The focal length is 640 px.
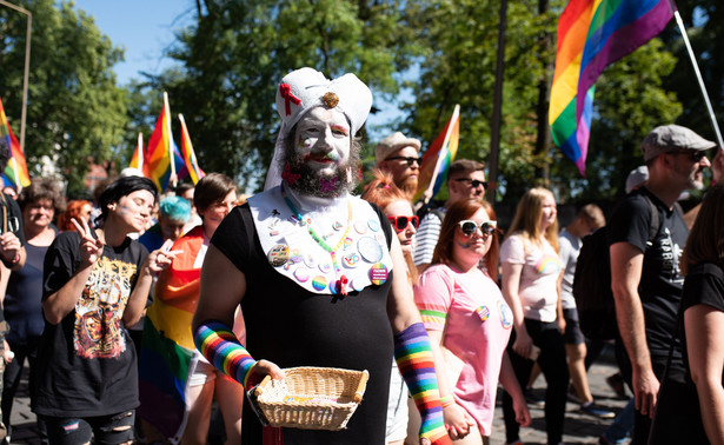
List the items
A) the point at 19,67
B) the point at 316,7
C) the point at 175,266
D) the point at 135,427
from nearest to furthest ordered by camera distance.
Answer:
1. the point at 175,266
2. the point at 135,427
3. the point at 316,7
4. the point at 19,67

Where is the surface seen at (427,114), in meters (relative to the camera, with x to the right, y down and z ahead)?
(2.15, -3.51, 20.81)

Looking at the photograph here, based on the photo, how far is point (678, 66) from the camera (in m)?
25.7

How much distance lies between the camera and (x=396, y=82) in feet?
68.6

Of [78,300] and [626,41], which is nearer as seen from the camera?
[78,300]

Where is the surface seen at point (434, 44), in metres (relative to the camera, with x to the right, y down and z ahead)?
(2.61, -6.39, 22.89)

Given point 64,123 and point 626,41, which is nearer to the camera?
point 626,41

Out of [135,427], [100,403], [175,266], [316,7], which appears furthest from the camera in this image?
[316,7]

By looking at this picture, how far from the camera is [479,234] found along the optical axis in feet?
11.0

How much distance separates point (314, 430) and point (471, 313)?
4.48 feet

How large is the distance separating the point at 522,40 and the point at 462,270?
16042mm

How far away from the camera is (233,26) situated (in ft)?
64.4

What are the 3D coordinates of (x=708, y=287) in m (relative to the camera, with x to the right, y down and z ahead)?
(1.23, 0.23, 2.27)

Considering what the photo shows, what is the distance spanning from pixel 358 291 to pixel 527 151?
1832 centimetres

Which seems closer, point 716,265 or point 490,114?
point 716,265

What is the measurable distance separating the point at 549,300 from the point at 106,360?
335 cm

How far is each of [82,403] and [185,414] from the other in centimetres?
72

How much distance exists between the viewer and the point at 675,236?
11.7ft

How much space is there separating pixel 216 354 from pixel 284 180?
0.65m

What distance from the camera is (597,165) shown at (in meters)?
27.0

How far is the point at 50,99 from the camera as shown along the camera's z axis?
92.8 feet

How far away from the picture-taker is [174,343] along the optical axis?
12.8ft

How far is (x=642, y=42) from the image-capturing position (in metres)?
4.47
